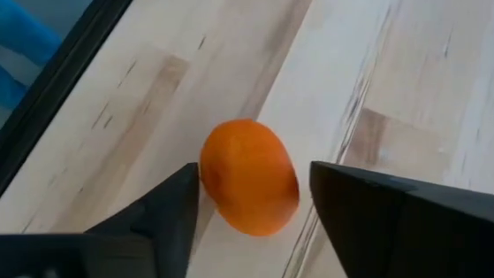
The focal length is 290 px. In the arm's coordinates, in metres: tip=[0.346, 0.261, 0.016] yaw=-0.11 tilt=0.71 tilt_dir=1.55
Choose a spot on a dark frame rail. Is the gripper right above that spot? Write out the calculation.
Dark frame rail: pixel (49, 97)
Where the gripper would land: (257, 173)
Gap right in the picture ~ -0.105 m
Gap up in the picture ~ 0.044 m
Picture right, in the arm's axes = (cos(yaw), sin(yaw)) = (cos(-0.11), sin(-0.11)) = (0.994, -0.110)
Picture up, in the arm's axes = (-sin(yaw), cos(yaw)) = (0.110, 0.994)
Move = gap right * picture right + gap up * picture up = -0.105 * (0.994, -0.110) + 0.044 * (0.110, 0.994) = (-0.100, 0.055) m
Goal = tip + move = (0.346, 0.261) + (-0.100, 0.055) = (0.246, 0.316) m
Length of the move = sqrt((-0.100)**2 + 0.055**2) = 0.114 m
Lined up (within 0.02 m)? 0.114 >= 0.02, so no
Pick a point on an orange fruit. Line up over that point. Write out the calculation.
Orange fruit: pixel (250, 177)
Where the gripper would land: (257, 173)
Gap right in the picture ~ -0.003 m
Gap up in the picture ~ -0.003 m
Picture right, in the arm's axes = (cos(yaw), sin(yaw)) = (cos(-0.11), sin(-0.11)) = (0.994, -0.110)
Picture up, in the arm's axes = (-sin(yaw), cos(yaw)) = (0.110, 0.994)
Move = gap right * picture right + gap up * picture up = -0.003 * (0.994, -0.110) + (-0.003) * (0.110, 0.994) = (-0.003, -0.003) m
Goal = tip + move = (0.346, 0.261) + (-0.003, -0.003) = (0.343, 0.258) m
Length of the move = sqrt((-0.003)**2 + (-0.003)**2) = 0.004 m
Lined up before the move (within 0.02 m)? 0.004 < 0.02, so yes
